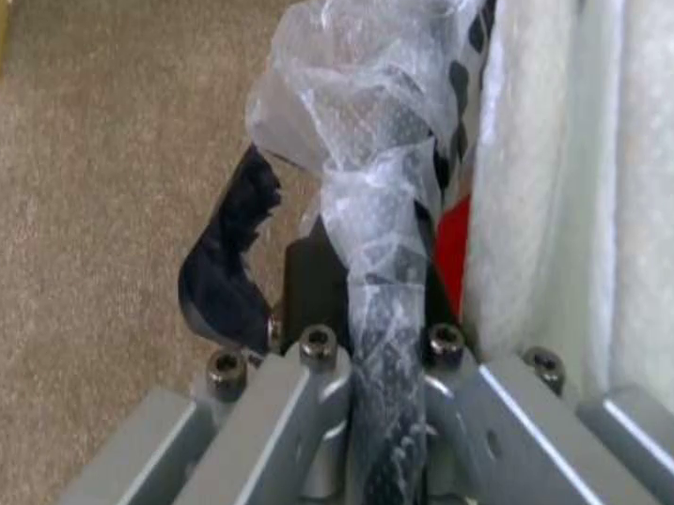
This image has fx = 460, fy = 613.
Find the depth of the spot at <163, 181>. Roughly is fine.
0.41 metres

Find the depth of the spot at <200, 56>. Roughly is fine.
0.44 metres

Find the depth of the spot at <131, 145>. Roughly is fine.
0.41 metres

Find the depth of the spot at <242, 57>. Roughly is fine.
0.46 metres

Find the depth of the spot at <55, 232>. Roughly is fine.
0.37 metres

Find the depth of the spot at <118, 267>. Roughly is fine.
0.38 metres

